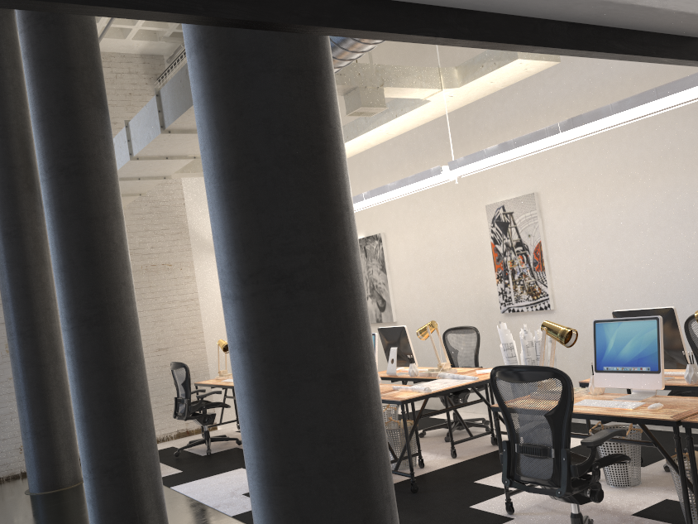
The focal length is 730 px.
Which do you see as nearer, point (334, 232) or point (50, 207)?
point (334, 232)

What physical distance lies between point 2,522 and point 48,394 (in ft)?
4.84

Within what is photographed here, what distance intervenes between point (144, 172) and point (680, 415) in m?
5.23

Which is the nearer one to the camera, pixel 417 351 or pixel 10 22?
pixel 10 22

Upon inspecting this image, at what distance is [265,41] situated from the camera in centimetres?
251

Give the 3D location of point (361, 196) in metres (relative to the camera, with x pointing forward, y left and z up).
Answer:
(7.02, -0.12, 0.62)

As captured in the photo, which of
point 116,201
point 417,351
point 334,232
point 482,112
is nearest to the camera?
point 334,232

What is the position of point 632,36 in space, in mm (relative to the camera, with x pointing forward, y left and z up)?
(2325, -898, 712)

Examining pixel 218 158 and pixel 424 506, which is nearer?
pixel 218 158

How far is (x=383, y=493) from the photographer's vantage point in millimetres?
2552

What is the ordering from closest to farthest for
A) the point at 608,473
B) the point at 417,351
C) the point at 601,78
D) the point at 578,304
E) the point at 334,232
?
the point at 334,232, the point at 608,473, the point at 601,78, the point at 578,304, the point at 417,351

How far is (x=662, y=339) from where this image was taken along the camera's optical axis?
4.08 metres

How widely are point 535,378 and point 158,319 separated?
7066mm

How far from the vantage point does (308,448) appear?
244 centimetres

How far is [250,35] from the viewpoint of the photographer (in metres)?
2.50

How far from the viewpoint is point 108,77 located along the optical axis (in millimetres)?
9908

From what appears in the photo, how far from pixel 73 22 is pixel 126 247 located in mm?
1591

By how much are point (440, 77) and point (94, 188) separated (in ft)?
9.08

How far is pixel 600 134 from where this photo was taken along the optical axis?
662 centimetres

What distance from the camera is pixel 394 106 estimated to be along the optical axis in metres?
6.69

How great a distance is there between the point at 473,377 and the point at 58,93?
380 cm

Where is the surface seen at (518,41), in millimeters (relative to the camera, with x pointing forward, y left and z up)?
(2053, -471, 612)

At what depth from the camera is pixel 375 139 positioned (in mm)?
7483
